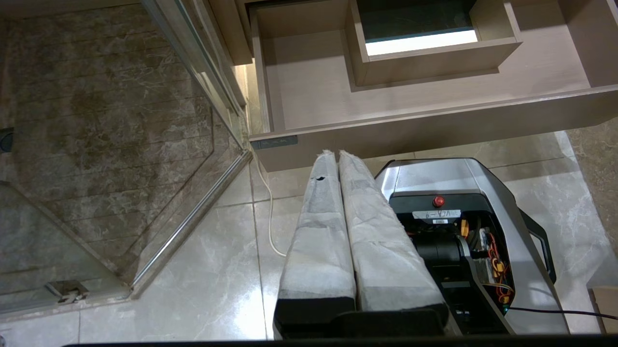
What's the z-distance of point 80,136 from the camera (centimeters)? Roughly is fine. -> 111 centimeters, roughly.
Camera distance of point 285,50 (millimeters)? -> I'd say 915 millimeters.
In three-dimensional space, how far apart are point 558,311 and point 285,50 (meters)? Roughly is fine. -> Around 0.98 meters.
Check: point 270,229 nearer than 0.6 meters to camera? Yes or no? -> No.
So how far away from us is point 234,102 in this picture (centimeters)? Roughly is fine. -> Roughly 100 centimeters.
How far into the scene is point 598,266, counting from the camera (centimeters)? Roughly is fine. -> That's 102 centimeters.
